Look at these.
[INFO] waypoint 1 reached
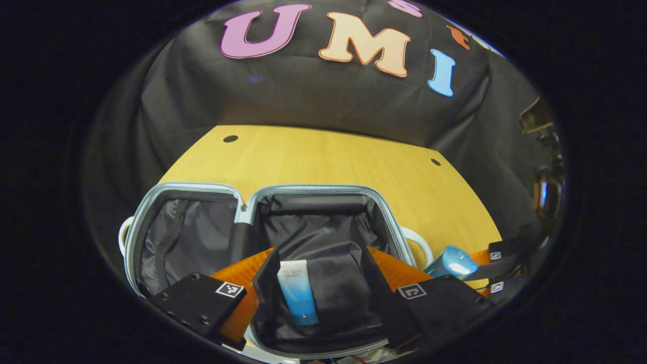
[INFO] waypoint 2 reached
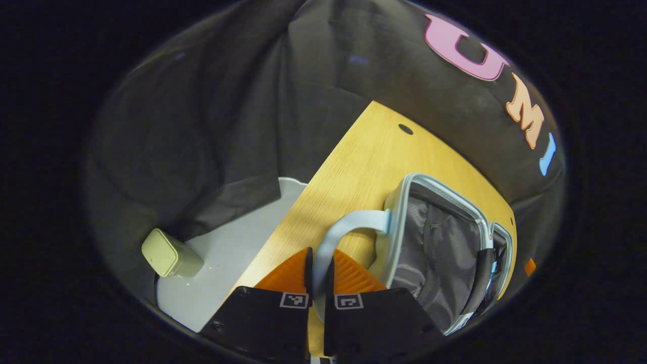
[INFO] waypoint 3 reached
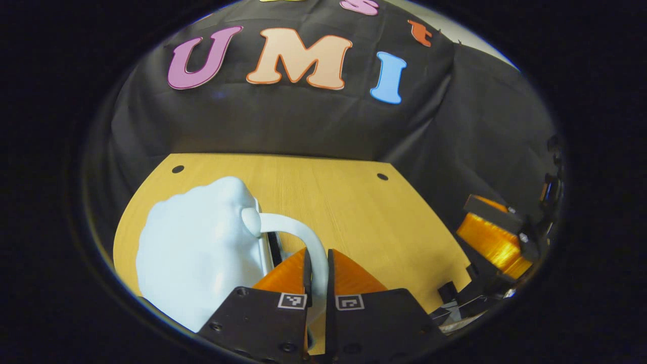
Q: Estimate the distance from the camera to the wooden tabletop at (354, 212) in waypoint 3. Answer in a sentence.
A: The wooden tabletop at (354, 212) in waypoint 3 is at a depth of 0.476 m.
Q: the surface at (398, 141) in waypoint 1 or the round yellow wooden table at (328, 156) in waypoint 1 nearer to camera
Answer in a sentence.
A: Between the surface at (398, 141) in waypoint 1 and the round yellow wooden table at (328, 156) in waypoint 1, the one more in the foreground is the round yellow wooden table at (328, 156) in waypoint 1.
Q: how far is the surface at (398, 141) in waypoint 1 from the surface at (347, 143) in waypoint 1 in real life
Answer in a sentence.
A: In the real scene, the surface at (347, 143) in waypoint 1 and the surface at (398, 141) in waypoint 1 are separated by 0.282 m, point to point.
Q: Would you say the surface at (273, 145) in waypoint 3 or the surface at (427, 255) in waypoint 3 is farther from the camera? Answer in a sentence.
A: Depth comparison of the surface at (273, 145) in waypoint 3 and the surface at (427, 255) in waypoint 3: the farther is the surface at (273, 145) in waypoint 3.
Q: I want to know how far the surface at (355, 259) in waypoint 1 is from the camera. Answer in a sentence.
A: From where the picture was taken, the surface at (355, 259) in waypoint 1 is about 0.242 m away.
